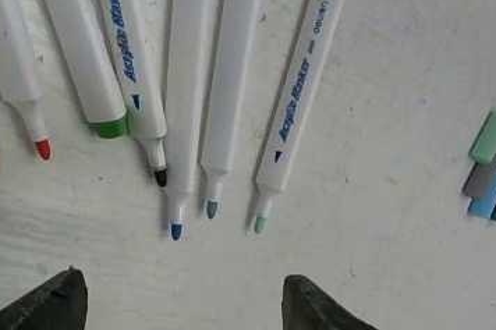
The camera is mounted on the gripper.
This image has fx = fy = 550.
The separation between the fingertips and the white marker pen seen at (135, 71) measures 7.0 cm.
